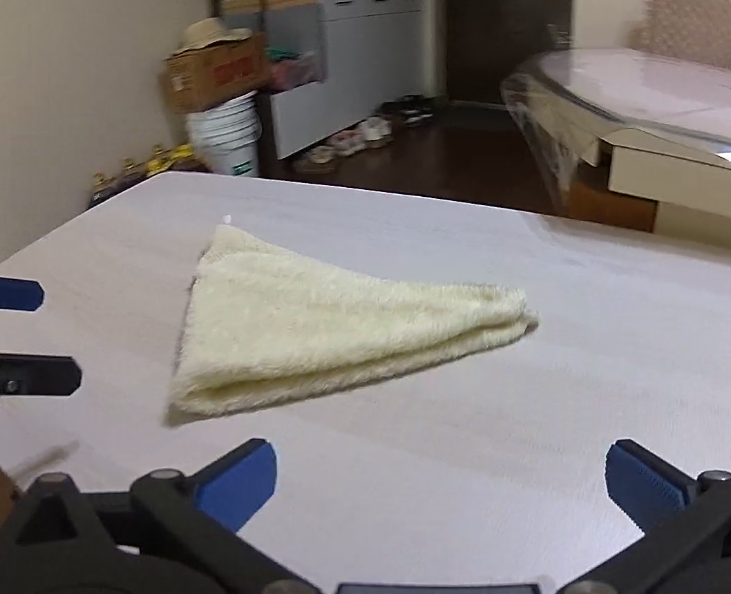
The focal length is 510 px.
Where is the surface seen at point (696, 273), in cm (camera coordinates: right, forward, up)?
(24.2, 32.3, 2.0)

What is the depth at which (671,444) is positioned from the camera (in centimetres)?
20.1

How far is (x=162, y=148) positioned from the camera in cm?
202.4

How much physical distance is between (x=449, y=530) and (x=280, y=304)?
16.6cm

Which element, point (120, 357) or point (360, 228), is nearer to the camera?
point (120, 357)

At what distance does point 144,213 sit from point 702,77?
81.8 cm

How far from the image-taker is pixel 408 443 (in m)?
0.226

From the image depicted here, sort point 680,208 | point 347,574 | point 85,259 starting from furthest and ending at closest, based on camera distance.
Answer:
point 85,259, point 680,208, point 347,574

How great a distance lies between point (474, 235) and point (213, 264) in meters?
0.199

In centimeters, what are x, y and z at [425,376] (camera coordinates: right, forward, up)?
(3.1, 26.3, -4.1)

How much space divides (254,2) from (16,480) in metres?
2.637

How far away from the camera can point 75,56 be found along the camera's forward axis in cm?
157.2

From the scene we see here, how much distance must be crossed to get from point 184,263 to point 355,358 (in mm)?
209

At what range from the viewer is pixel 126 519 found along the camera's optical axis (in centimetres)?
7.9

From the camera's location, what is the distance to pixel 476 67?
3.205 metres

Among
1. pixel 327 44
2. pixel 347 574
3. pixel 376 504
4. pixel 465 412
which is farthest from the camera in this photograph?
pixel 327 44

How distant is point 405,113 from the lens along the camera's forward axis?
2943mm

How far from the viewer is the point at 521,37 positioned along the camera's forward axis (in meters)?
2.916

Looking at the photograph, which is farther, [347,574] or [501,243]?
[501,243]

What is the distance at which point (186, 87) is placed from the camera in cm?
188.2

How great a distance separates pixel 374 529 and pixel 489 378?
10.4 cm

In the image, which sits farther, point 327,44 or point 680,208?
point 327,44

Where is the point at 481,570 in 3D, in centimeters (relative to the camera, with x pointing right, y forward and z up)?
(4.1, 16.8, -10.1)
